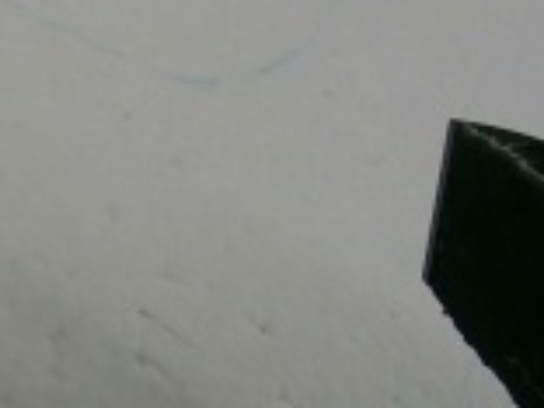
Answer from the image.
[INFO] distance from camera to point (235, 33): 8.6in
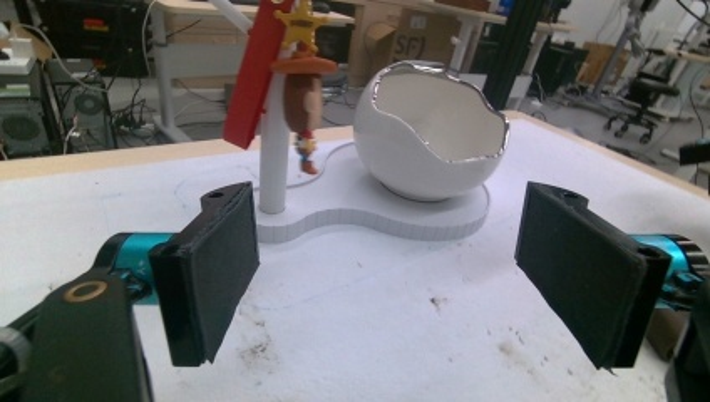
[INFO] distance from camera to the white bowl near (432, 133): 14.7in
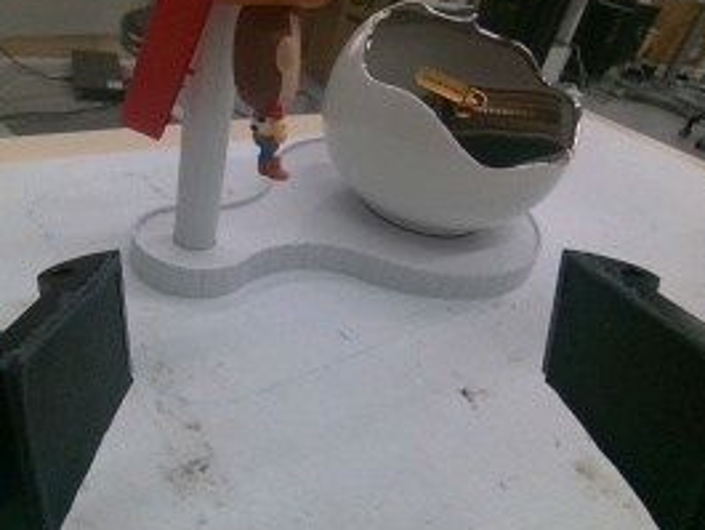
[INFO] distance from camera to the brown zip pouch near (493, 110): 11.2in
